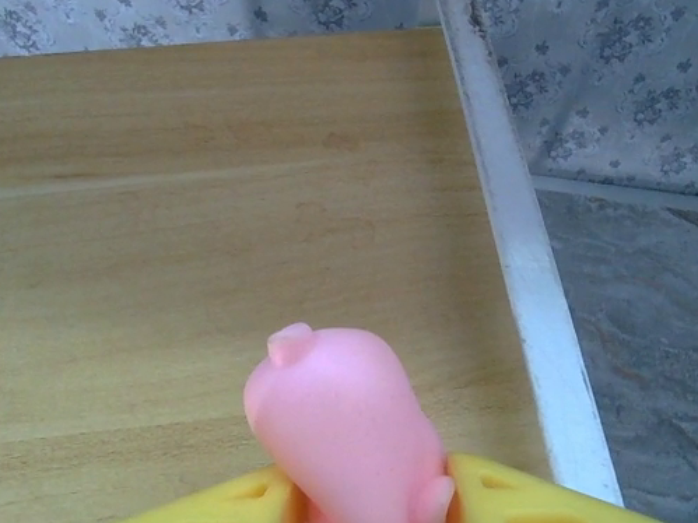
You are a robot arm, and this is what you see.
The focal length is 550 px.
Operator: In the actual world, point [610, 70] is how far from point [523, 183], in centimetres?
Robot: 40.0 cm
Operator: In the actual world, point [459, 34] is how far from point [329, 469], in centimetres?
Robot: 12.3 cm
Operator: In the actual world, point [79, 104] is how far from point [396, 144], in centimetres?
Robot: 9.8 cm
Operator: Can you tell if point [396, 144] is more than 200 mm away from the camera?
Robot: nope
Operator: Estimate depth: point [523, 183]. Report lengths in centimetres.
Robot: 12.9 cm
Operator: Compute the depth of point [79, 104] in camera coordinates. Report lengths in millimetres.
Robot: 171 mm
